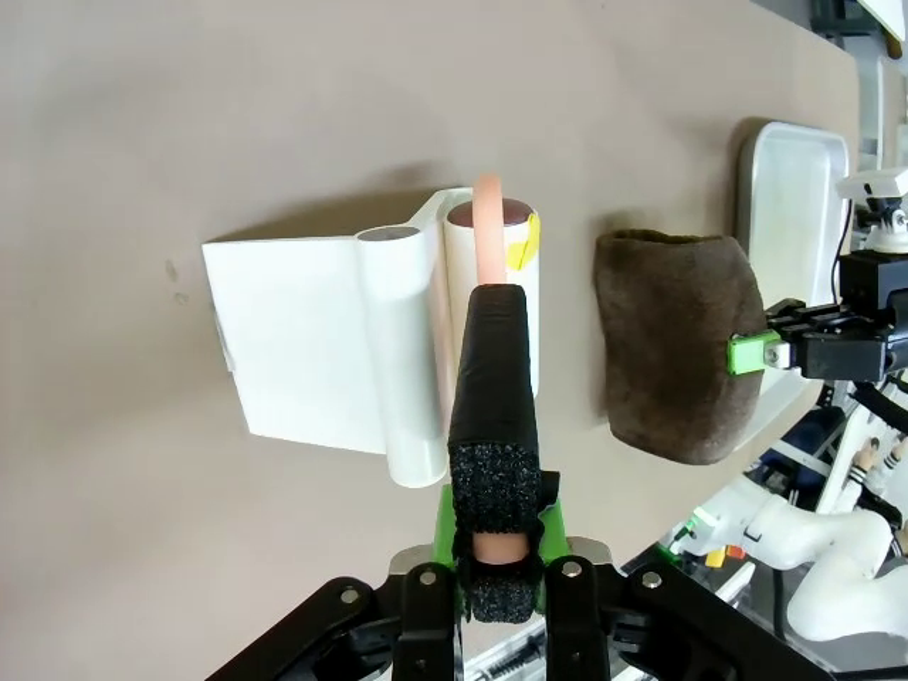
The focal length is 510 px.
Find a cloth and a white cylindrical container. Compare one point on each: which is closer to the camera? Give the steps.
Cloth: pixel (676, 297), depth ~ 31.5 cm
White cylindrical container: pixel (395, 261), depth ~ 17.5 cm
Depths: 17.5 < 31.5
Closer to the camera: white cylindrical container
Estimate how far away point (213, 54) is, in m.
0.187
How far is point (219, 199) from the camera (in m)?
0.213
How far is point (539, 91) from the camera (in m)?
0.280
